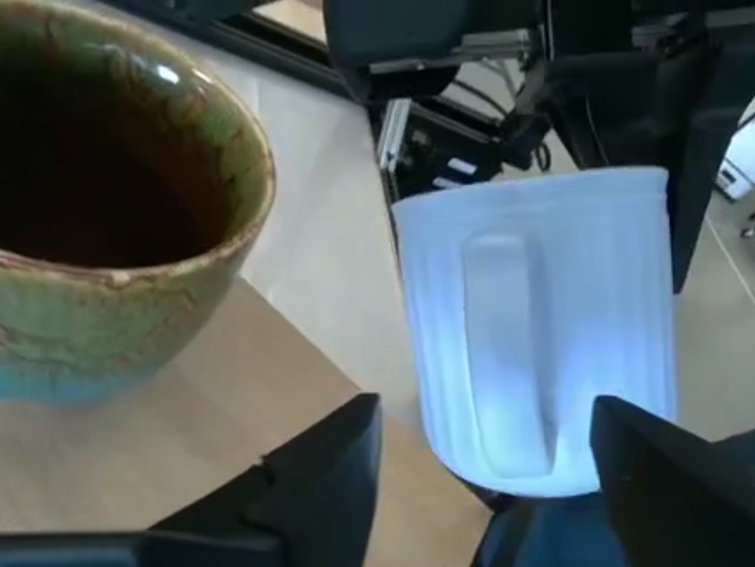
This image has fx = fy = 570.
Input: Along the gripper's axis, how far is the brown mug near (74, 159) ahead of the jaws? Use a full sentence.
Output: The along-axis distance from the fingertips to the brown mug near (74, 159) works out to 11.0cm.
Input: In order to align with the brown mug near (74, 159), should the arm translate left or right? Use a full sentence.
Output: To reach the brown mug near (74, 159), the hand has to go left.
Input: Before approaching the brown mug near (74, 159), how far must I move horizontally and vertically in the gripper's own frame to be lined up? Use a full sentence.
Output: The alignment correction needed for the brown mug near (74, 159) in gripper coordinates is 14.0cm left and 4.1cm up.
